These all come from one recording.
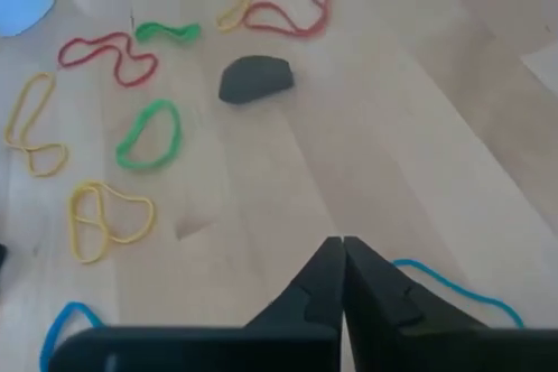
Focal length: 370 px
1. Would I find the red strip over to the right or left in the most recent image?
left
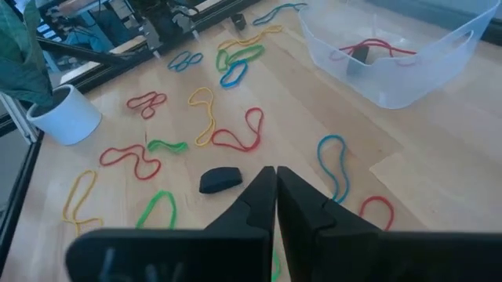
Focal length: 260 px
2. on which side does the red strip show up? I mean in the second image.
left
